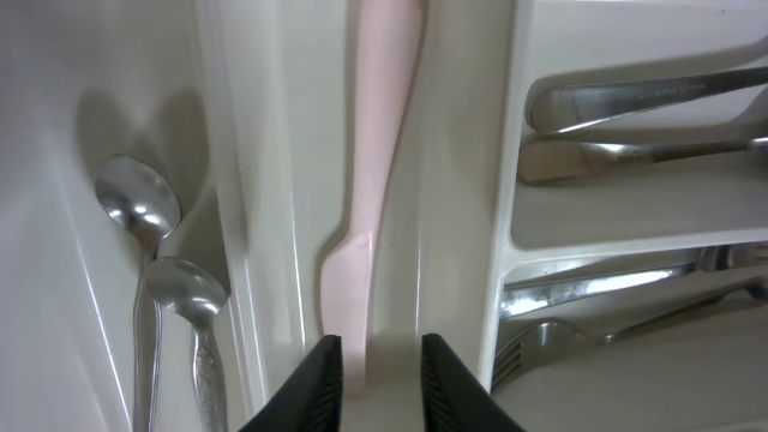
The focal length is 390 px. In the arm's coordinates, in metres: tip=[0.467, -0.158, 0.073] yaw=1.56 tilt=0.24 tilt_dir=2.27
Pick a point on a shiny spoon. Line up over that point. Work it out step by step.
Shiny spoon: at (553, 160)
Spot straight below the gripper: (349, 241)
Error right in the image ≈ 0.087 m
Error up in the image ≈ 0.035 m
Image right, in the arm's axes = (cos(yaw), sin(yaw)) = (cos(1.56), sin(1.56)) = (0.011, 1.000)
Image up, in the arm's axes = (-sin(yaw), cos(yaw)) = (-1.000, 0.011)
Move = error right * image right + error up * image up = 0.087 * (0.011, 1.000) + 0.035 * (-1.000, 0.011) = (-0.034, 0.087) m
Target = tip + move = (0.467, -0.158) + (-0.034, 0.087) = (0.433, -0.071) m
Distance to move = sqrt((-0.034)^2 + 0.087^2) = 0.093 m
Lined up before the move (within 0.02 m)? 0.093 >= 0.02, so no
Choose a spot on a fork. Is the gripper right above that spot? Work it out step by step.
Fork: at (553, 340)
Spot straight below the gripper: (349, 241)
Error right in the image ≈ 0.105 m
Error up in the image ≈ -0.060 m
Image right, in the arm's axes = (cos(yaw), sin(yaw)) = (cos(1.56), sin(1.56)) = (0.011, 1.000)
Image up, in the arm's axes = (-sin(yaw), cos(yaw)) = (-1.000, 0.011)
Move = error right * image right + error up * image up = 0.105 * (0.011, 1.000) + (-0.060) * (-1.000, 0.011) = (0.061, 0.104) m
Target = tip + move = (0.467, -0.158) + (0.061, 0.104) = (0.528, -0.054) m
Distance to move = sqrt(0.061^2 + 0.104^2) = 0.121 m
Lined up (within 0.02 m)? 0.121 >= 0.02, so no
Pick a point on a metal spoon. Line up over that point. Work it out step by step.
Metal spoon: at (135, 193)
Spot straight below the gripper: (349, 241)
Error right in the image ≈ -0.077 m
Error up in the image ≈ 0.027 m
Image right, in the arm's axes = (cos(yaw), sin(yaw)) = (cos(1.56), sin(1.56)) = (0.011, 1.000)
Image up, in the arm's axes = (-sin(yaw), cos(yaw)) = (-1.000, 0.011)
Move = error right * image right + error up * image up = -0.077 * (0.011, 1.000) + 0.027 * (-1.000, 0.011) = (-0.028, -0.077) m
Target = tip + move = (0.467, -0.158) + (-0.028, -0.077) = (0.439, -0.235) m
Distance to move = sqrt((-0.028)^2 + (-0.077)^2) = 0.082 m
Lined up before the move (within 0.02 m)? 0.082 >= 0.02, so no
